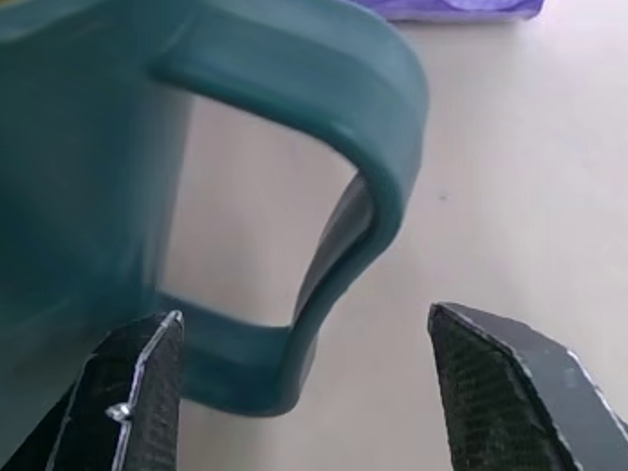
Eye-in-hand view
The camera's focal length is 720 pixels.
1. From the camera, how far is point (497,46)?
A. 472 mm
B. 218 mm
B
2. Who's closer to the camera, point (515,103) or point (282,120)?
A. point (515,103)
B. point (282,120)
B
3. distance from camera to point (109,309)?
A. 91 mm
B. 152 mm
A
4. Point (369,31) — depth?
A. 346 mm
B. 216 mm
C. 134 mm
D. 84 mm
D
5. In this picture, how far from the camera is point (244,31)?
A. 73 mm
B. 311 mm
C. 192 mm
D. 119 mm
A
